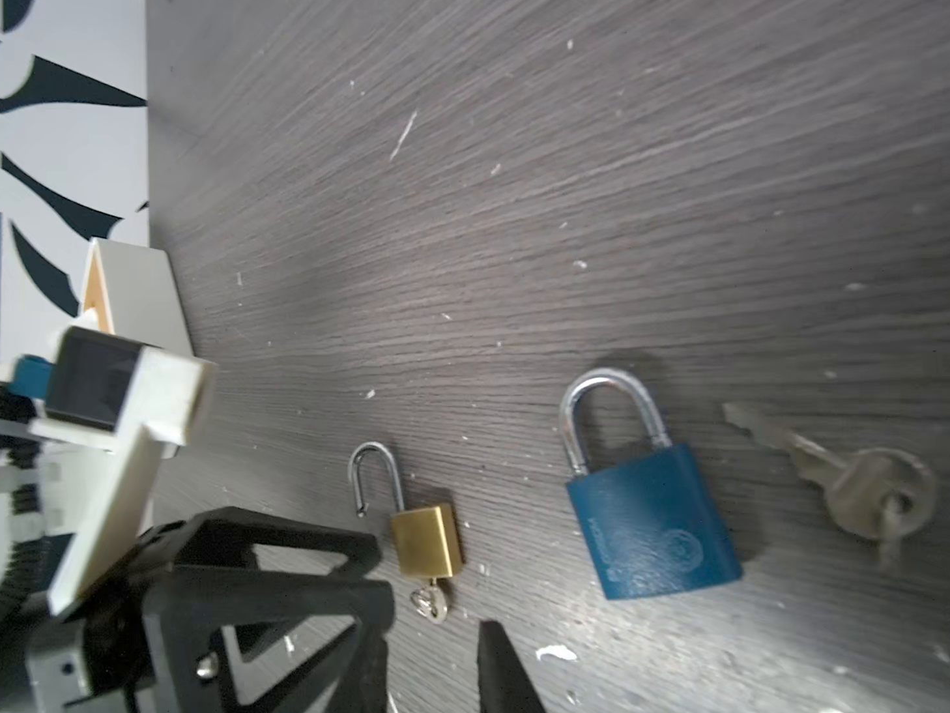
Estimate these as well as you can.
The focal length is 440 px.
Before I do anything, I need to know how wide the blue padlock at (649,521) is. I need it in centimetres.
Best guess: 3.7 cm.
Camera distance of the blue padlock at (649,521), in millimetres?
Somewhere near 120 mm.
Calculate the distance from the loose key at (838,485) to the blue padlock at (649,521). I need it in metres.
The distance is about 0.042 m.
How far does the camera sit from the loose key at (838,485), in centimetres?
About 10.3 cm from the camera.
